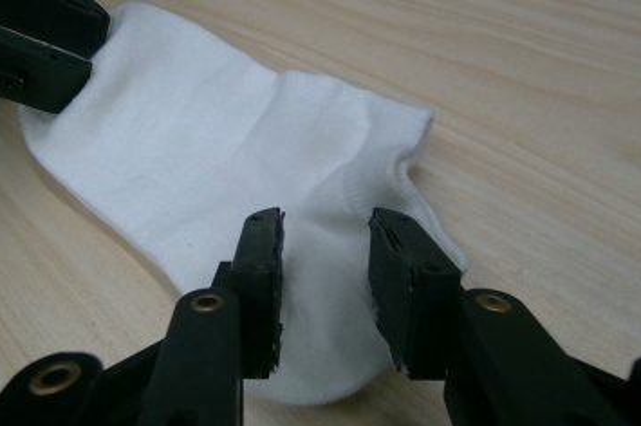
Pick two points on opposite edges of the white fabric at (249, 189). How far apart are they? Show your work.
Actual size ≈ 7.7 cm
Edge pixels: (163, 269), (360, 89)
Size in the image = √((360 - 163)² + (269 - 89)²) = 267 px
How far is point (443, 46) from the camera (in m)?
0.15
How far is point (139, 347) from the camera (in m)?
0.12
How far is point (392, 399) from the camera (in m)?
0.10
